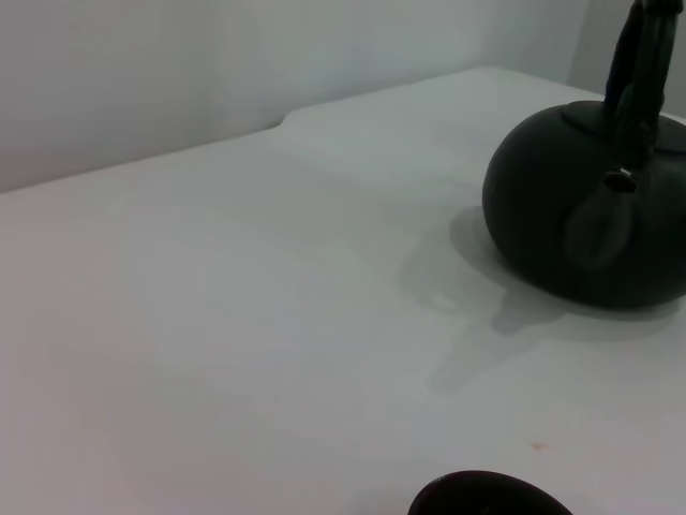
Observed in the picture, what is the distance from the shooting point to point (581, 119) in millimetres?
336

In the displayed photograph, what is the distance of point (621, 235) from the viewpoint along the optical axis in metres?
0.282

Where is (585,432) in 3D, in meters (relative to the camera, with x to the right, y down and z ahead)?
(0.099, 0.068, 0.260)

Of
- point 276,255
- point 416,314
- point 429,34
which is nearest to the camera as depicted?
point 416,314

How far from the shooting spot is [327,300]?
321mm

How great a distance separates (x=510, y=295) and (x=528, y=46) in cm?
63.7

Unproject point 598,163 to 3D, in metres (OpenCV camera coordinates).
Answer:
(0.123, -0.045, 0.309)

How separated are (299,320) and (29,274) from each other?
130mm

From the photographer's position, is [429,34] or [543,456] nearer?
[543,456]

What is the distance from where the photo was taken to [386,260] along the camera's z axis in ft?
1.195

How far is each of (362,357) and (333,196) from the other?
16.9 cm

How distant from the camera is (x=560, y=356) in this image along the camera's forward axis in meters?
0.303

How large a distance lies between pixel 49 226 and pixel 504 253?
24.6 cm

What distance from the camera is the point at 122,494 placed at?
210 millimetres

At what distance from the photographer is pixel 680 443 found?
261mm

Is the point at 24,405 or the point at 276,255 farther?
the point at 276,255

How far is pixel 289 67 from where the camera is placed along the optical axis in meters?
0.558

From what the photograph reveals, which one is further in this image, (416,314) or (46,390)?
(416,314)

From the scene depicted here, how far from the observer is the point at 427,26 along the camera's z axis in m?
0.685

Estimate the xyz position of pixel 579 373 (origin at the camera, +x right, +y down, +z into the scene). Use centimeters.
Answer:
(10.9, 5.1, 29.3)

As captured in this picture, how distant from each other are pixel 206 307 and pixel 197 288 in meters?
0.017

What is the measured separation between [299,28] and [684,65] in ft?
2.035

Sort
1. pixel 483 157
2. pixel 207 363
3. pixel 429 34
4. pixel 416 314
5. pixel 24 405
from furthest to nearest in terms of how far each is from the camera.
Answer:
pixel 429 34, pixel 483 157, pixel 416 314, pixel 207 363, pixel 24 405
